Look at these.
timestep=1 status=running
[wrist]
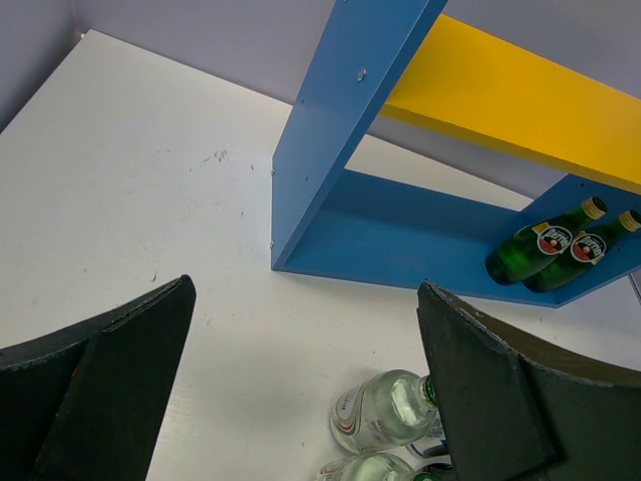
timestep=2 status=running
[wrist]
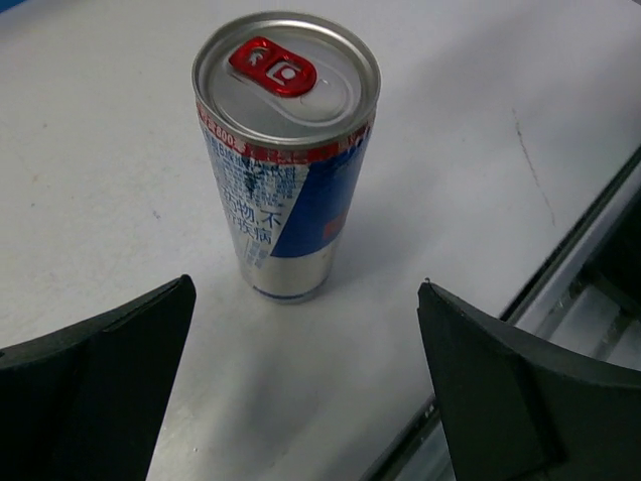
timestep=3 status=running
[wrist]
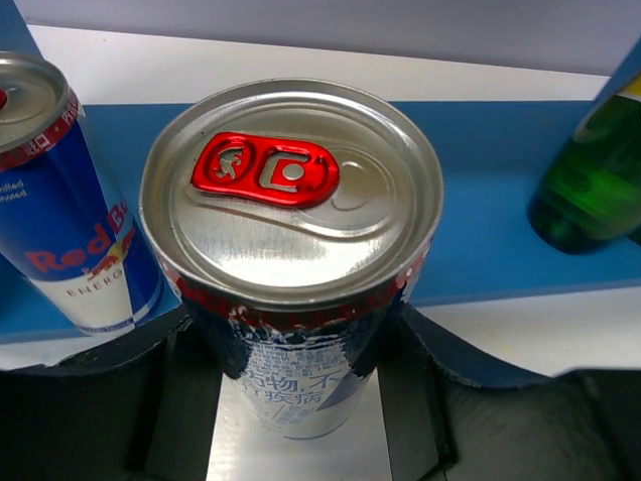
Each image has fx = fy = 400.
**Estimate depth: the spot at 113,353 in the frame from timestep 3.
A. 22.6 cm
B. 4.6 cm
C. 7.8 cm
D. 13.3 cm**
C

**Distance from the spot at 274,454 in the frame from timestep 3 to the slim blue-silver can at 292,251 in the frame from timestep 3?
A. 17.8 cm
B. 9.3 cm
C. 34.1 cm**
A

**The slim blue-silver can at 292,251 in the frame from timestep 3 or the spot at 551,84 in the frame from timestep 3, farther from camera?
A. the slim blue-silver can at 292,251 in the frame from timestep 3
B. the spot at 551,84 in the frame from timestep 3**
B

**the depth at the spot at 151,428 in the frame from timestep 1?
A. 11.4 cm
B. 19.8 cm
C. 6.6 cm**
A

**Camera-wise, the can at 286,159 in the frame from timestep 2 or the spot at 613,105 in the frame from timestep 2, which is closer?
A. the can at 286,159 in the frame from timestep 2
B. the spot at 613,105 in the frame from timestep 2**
A

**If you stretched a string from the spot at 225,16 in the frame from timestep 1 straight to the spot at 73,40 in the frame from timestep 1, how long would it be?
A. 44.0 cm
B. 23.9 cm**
B

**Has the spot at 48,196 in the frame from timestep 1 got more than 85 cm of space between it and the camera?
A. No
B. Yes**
A

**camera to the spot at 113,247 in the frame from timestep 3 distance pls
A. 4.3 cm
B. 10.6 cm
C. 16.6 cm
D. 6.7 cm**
C

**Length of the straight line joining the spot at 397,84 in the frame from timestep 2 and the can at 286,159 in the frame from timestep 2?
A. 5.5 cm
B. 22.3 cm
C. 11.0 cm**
B

